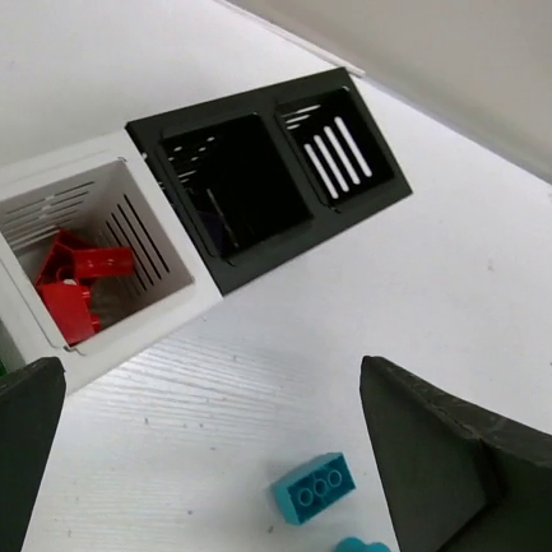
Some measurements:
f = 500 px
<question>gripper aperture needed for the teal rectangular studded plastic brick at (321,481)?
Options: 9.8 cm | 15.9 cm | 3.7 cm | 6.0 cm</question>
<answer>3.7 cm</answer>
<question>gripper aperture needed for the black container at (265,171)?
Options: 14.9 cm | 10.4 cm</question>
<answer>10.4 cm</answer>
<question>Report the depth value at the black container at (265,171).
Options: 47.1 cm | 32.5 cm</question>
<answer>32.5 cm</answer>
<question>How much distance separates the camera from the teal rectangular studded plastic brick at (321,481)?
Options: 39.7 cm | 71.1 cm</question>
<answer>39.7 cm</answer>
